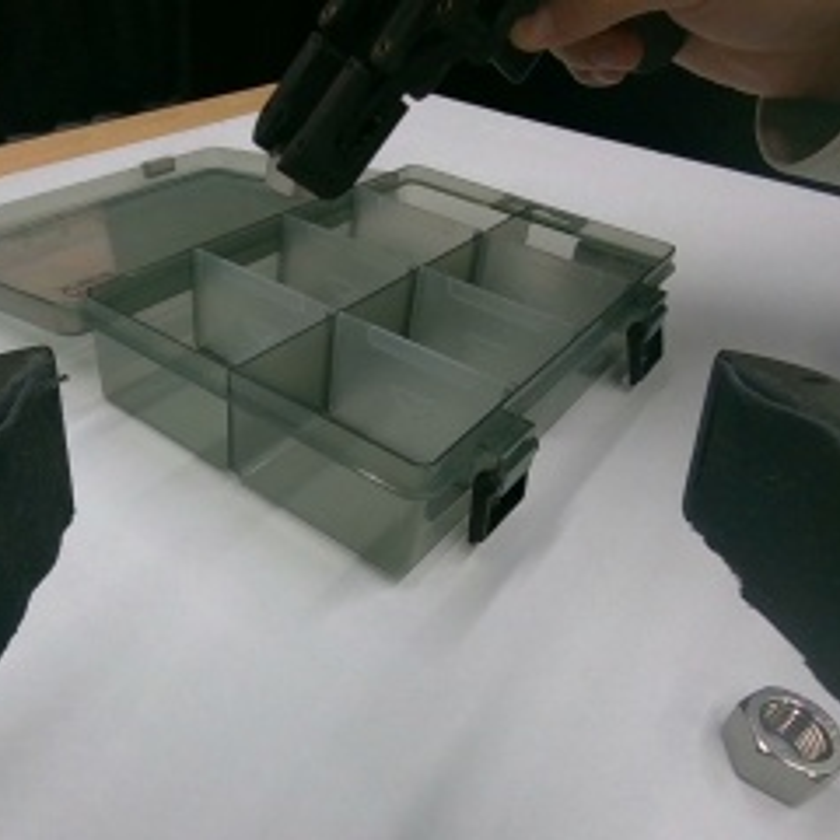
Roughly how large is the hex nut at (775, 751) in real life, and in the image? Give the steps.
True span ~ 2.5 cm
Edges: (746, 781), (820, 707)
Apparent span = sqrt((820 - 746)**2 + (781 - 707)**2) = 105 px
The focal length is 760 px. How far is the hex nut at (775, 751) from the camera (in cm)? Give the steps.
Depth = focal length * true span / apparent span = 760 * 2.5 / 105 = 18.1 cm
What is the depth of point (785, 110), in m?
0.28
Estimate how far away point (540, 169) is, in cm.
53.8
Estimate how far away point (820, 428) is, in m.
0.07
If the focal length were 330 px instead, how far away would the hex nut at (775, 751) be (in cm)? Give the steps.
Depth = focal length * true span / apparent span = 330 * 2.5 / 105 = 7.9 cm
